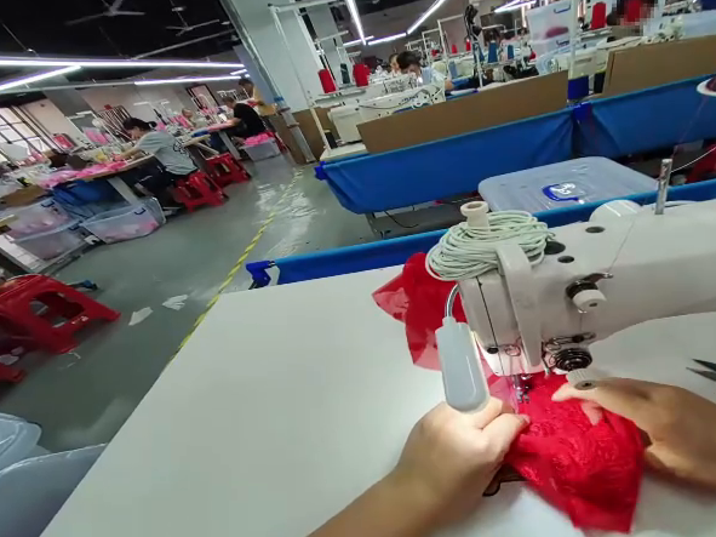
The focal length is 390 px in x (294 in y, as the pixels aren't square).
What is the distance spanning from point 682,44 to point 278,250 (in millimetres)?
2976

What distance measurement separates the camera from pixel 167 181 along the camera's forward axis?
17.769 ft

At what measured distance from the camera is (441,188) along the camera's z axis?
1.772 meters

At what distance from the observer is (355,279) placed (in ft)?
2.143

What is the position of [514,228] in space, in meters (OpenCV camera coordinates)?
(0.096, -0.033, 0.226)

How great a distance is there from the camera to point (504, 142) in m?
1.599

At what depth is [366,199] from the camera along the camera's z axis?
5.883 feet

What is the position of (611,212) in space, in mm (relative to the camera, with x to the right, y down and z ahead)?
(206, -61, 291)

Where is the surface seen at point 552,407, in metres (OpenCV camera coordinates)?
(0.177, 0.167, 0.326)

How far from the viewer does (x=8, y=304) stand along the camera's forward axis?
267.6 centimetres

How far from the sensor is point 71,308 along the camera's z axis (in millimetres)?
2954

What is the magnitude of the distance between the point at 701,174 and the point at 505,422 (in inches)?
90.50

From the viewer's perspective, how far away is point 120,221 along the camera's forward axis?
5106 mm

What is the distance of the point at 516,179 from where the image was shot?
1.230 metres
